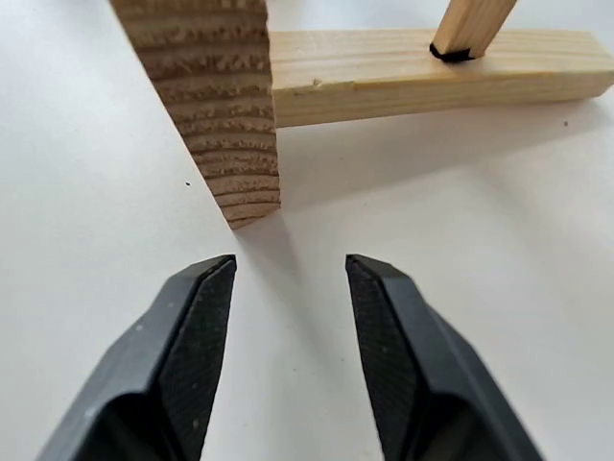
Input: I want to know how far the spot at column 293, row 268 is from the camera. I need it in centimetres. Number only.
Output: 11.7
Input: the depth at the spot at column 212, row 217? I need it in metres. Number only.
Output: 0.123
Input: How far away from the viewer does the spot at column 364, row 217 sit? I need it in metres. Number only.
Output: 0.127
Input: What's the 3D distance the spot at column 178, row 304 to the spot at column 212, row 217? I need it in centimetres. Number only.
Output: 6.4
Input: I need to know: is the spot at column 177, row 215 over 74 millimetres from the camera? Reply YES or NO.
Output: YES
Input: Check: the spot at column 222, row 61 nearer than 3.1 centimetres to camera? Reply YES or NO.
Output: NO
